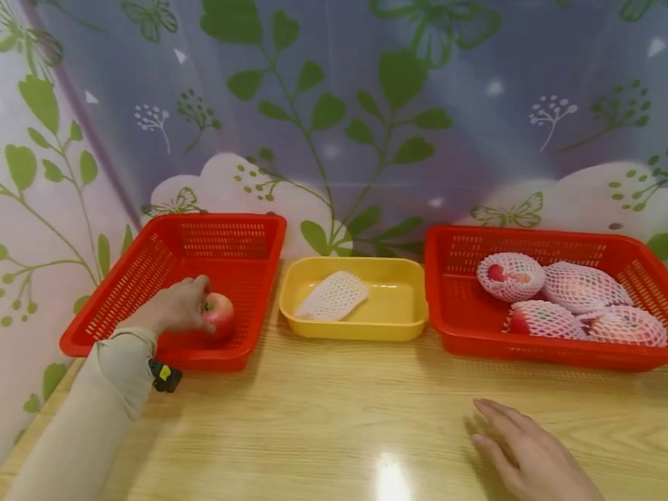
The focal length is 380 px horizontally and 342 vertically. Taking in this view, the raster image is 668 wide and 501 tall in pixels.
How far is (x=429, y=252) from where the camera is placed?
62.7 centimetres

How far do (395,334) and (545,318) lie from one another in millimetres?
214

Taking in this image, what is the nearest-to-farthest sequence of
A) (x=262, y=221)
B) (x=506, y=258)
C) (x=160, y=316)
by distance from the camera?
1. (x=160, y=316)
2. (x=506, y=258)
3. (x=262, y=221)

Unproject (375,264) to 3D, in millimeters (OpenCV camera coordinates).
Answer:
(76, 29, 688)

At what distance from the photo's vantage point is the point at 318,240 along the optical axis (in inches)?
29.73

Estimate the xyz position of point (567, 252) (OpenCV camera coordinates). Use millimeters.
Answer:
(406, 3, 668)

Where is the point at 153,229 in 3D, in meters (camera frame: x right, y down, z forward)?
(-0.341, -0.045, 0.712)

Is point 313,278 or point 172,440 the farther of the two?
point 313,278

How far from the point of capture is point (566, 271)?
0.61 meters

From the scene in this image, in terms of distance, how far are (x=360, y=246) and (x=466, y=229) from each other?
7.77 inches

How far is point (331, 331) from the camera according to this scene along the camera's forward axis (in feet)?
1.99

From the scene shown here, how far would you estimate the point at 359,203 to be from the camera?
66.7 centimetres

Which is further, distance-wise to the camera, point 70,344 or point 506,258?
point 506,258

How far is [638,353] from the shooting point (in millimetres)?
483

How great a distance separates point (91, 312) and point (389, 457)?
0.46 metres

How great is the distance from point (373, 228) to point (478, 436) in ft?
1.34

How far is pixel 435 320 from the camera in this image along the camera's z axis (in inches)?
20.44

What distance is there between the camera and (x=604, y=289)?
1.891ft

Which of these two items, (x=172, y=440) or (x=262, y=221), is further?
(x=262, y=221)

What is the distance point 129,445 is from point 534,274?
640mm

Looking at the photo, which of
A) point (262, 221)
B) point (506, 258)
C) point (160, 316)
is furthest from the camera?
point (262, 221)

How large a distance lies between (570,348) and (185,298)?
515 mm

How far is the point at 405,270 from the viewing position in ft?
2.27
